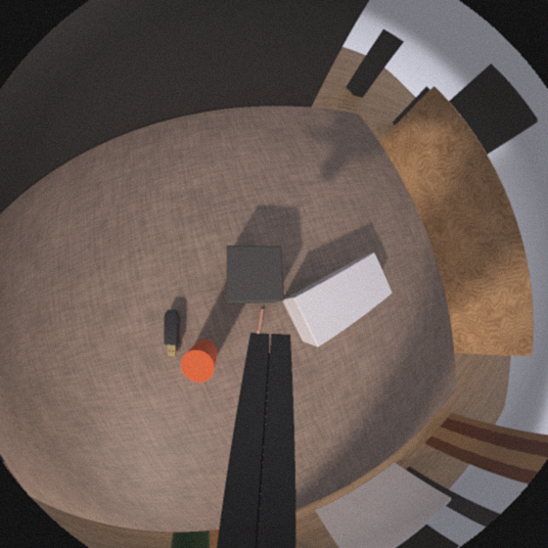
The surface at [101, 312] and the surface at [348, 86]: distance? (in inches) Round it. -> 117 in
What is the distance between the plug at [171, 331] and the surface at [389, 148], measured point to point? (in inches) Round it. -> 26 in
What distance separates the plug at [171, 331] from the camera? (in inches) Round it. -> 7 in
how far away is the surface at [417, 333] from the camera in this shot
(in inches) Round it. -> 10 in
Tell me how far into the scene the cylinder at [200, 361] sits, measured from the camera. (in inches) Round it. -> 5 in
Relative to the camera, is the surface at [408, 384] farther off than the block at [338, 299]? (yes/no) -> yes
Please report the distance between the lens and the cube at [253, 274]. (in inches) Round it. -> 7 in
